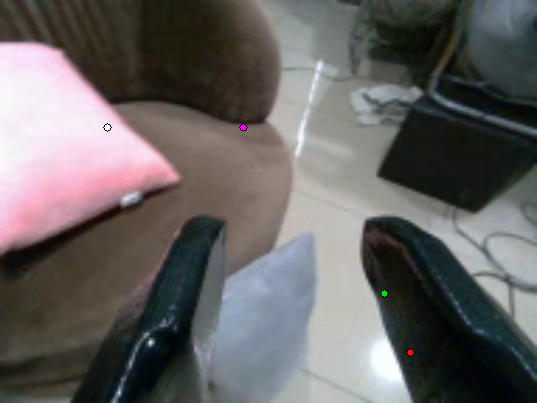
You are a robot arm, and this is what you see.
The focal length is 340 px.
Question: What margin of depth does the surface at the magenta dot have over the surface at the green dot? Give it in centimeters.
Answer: roughly 64.7 cm

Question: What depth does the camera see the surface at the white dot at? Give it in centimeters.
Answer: roughly 48.9 cm

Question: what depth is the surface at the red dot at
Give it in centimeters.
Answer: roughly 7.5 cm

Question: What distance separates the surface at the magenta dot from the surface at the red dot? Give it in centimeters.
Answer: roughly 69.2 cm

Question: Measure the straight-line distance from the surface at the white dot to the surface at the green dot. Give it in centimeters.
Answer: roughly 49.4 cm

